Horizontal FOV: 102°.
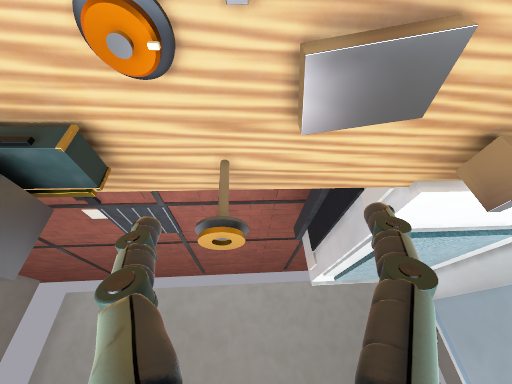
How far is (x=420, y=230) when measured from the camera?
40.44 inches

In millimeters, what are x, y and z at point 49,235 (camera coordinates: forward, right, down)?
(2982, -2951, 622)

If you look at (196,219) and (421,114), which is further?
(196,219)

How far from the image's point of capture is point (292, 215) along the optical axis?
2.89m

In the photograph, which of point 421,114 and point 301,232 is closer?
point 421,114

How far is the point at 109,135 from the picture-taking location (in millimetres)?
535

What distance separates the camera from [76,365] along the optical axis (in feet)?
17.00

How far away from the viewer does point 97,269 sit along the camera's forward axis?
14.504 ft

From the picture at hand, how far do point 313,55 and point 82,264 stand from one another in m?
5.39

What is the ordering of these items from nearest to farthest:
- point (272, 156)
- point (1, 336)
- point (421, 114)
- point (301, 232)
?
1. point (421, 114)
2. point (272, 156)
3. point (301, 232)
4. point (1, 336)

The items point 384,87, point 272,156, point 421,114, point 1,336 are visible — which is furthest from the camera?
point 1,336

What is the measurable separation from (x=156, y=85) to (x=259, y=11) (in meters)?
0.24

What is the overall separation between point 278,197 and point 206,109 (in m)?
2.05

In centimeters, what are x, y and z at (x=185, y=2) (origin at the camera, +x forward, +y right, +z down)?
(33.3, -11.3, -30.2)

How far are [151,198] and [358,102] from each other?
2.39m

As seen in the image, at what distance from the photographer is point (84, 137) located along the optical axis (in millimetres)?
536

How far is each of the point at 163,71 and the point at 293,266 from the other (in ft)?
17.19

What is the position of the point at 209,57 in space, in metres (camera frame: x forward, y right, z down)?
(0.400, -0.089, -0.258)

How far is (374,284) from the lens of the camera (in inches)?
261.19

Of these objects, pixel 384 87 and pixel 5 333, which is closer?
pixel 384 87

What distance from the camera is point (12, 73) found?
404mm

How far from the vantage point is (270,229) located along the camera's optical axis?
323.4 cm

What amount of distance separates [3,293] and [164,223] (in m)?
4.29
